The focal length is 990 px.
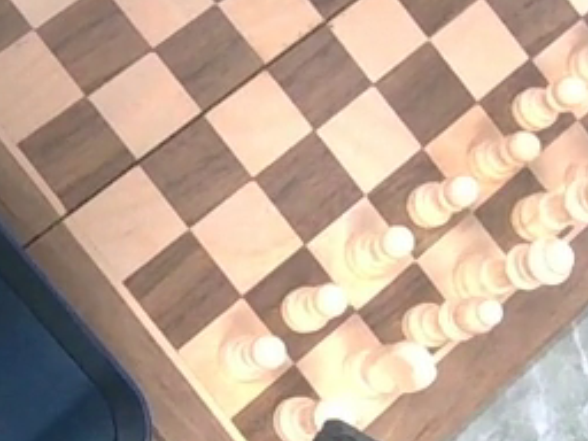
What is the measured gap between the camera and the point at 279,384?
347 millimetres

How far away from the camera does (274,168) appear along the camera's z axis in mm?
364

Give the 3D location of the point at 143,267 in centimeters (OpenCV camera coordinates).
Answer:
(-5.2, 1.6, 33.7)

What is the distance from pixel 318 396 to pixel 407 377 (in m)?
0.034

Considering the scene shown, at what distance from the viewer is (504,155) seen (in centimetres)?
38.5

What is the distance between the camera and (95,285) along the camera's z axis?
329mm

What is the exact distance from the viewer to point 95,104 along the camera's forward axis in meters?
0.343

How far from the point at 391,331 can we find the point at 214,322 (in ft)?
0.217

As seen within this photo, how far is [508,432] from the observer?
407 mm

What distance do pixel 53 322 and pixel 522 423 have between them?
192 mm

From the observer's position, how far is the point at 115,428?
33.9 cm

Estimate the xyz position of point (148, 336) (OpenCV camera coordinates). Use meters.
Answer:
(-0.049, 0.039, 0.332)

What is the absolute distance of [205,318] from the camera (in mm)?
341

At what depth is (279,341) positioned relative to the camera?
1.047 ft

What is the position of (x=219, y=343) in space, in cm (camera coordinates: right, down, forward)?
(-2.6, 4.2, 34.1)
